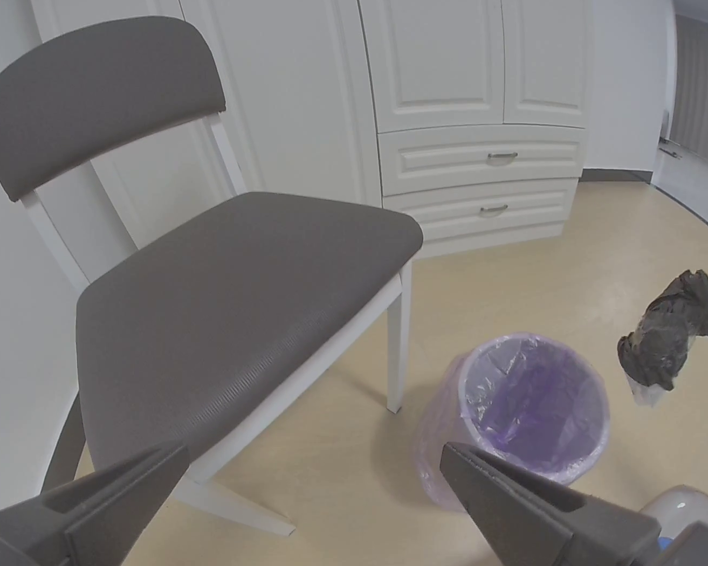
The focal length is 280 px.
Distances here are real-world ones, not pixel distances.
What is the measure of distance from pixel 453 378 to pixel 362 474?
27.9 cm

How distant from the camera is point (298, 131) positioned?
0.675 m

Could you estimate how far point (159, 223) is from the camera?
0.713 meters

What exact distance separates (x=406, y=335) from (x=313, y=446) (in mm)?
321

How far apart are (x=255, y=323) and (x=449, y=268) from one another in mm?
861

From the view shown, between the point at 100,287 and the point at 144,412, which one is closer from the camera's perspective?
the point at 144,412

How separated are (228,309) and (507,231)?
41.90 inches

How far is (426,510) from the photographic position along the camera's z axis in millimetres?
412

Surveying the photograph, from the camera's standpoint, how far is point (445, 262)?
3.270 feet

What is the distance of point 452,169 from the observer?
813 mm

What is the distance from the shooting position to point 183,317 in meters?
0.225

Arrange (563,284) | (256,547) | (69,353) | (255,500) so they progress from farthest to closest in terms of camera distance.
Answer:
(563,284) → (69,353) → (255,500) → (256,547)

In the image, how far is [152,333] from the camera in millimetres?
210

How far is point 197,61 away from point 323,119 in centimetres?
36.3

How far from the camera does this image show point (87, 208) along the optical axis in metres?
0.708

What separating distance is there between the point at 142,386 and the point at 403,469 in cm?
50.0

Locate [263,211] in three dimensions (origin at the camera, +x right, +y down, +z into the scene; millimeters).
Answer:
(-130, -107, 394)

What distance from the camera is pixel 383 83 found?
0.641 m

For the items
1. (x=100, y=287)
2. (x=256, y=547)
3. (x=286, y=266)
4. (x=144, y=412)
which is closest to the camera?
(x=144, y=412)

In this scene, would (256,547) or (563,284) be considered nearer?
(256,547)

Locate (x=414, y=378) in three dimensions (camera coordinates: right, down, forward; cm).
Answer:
(15.0, 22.4, 64.7)

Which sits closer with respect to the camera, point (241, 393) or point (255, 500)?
point (241, 393)

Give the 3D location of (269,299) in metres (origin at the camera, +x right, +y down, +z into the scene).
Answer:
(-0.072, 0.014, 0.233)
